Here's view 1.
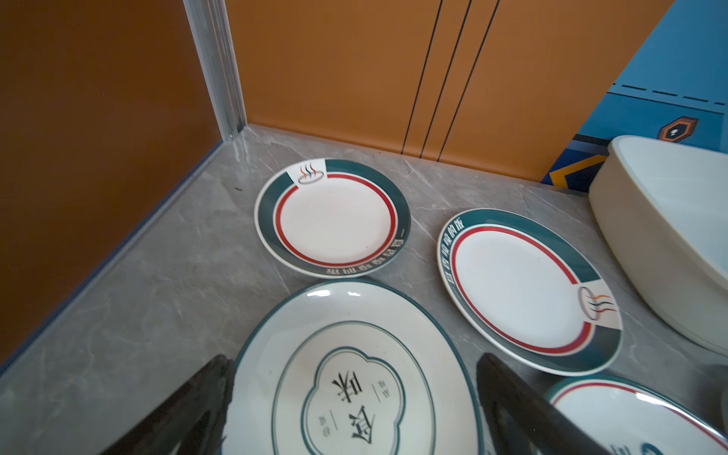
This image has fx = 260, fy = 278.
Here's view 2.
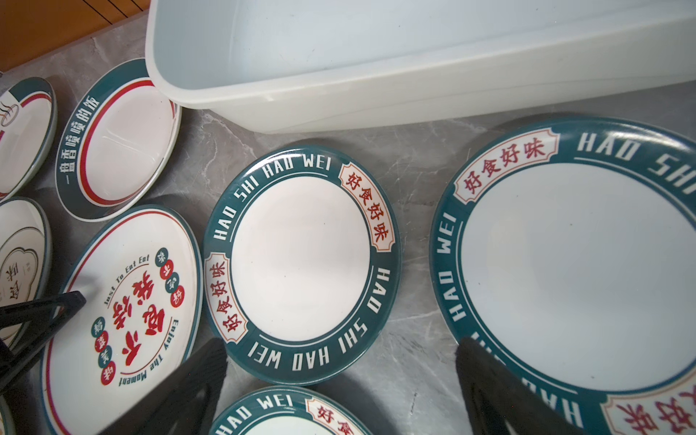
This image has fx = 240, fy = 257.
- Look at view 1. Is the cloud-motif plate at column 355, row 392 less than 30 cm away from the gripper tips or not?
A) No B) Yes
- B)
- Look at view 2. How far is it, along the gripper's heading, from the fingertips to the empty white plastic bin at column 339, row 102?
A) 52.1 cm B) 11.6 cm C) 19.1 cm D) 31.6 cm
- B)
